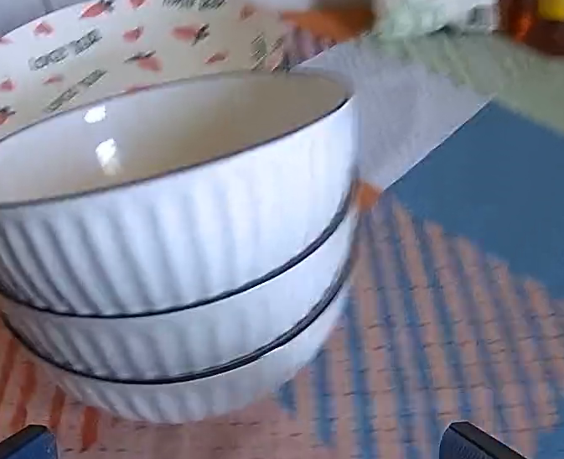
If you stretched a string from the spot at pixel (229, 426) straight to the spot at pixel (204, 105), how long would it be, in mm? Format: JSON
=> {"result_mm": 108}
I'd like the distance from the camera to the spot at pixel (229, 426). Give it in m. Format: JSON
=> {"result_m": 0.203}
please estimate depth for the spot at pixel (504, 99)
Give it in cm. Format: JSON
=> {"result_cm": 36.8}
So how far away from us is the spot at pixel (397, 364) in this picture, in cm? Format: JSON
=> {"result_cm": 22.0}
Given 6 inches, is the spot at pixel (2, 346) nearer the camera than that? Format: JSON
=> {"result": false}
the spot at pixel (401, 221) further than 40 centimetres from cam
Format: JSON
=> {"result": false}
